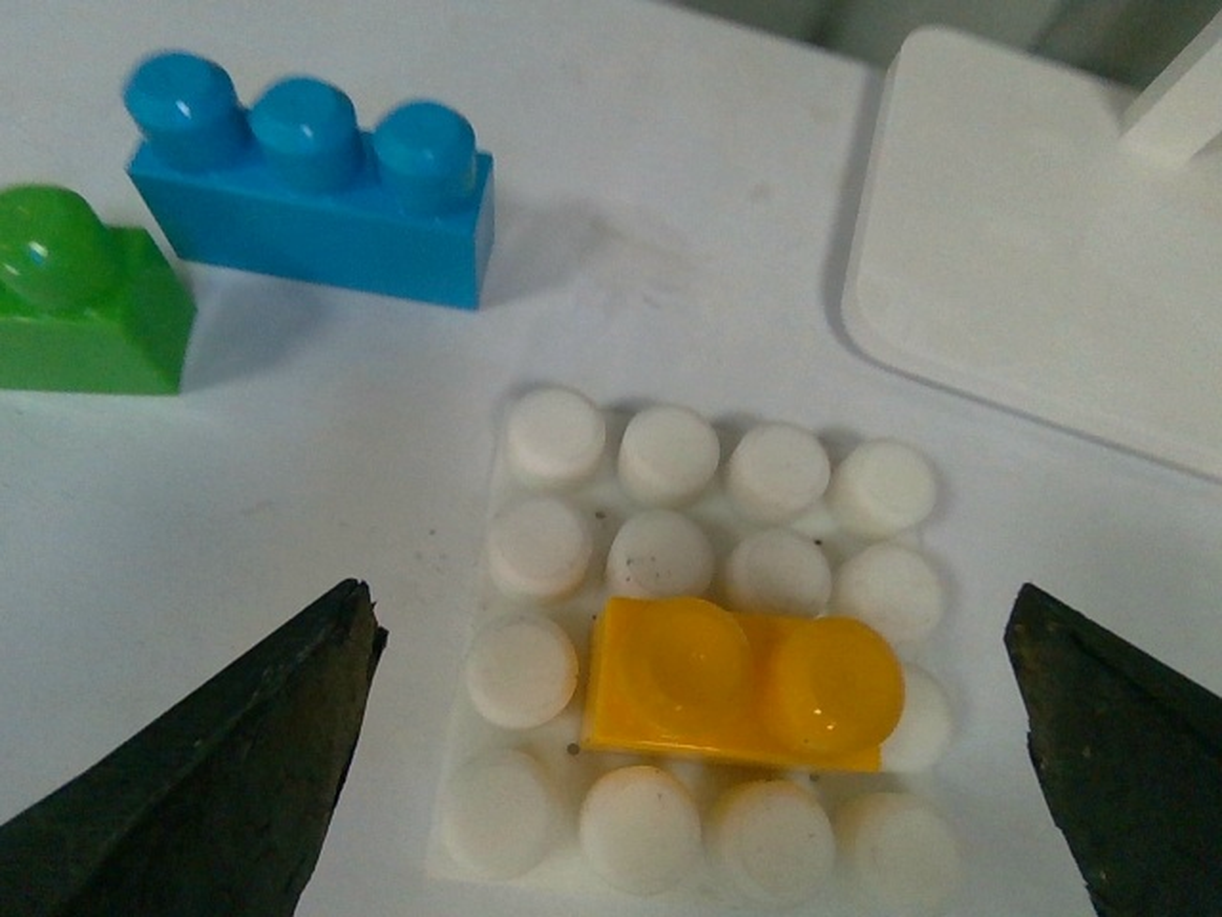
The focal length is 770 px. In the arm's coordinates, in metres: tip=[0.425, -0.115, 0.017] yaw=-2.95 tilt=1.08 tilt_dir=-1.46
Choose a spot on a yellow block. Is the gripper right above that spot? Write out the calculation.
Yellow block: pixel (743, 681)
Going straight down, the gripper lands at: (605, 727)
Error right in the picture: about 0.025 m
Error up in the picture: about 0.006 m
Picture right, in the arm's axes = (cos(yaw), sin(yaw)) = (cos(-2.95), sin(-2.95)) = (-0.982, -0.190)
Picture up, in the arm's axes = (-sin(yaw), cos(yaw)) = (0.190, -0.982)
Move = error right * picture right + error up * picture up = 0.025 * (-0.982, -0.190) + 0.006 * (0.190, -0.982) = (-0.023, -0.011) m
Goal = tip + move = (0.425, -0.115) + (-0.023, -0.011) = (0.402, -0.126) m
Length of the move = sqrt((-0.023)^2 + (-0.011)^2) = 0.025 m
Lined up (within 0.02 m)? 0.025 >= 0.02, so no
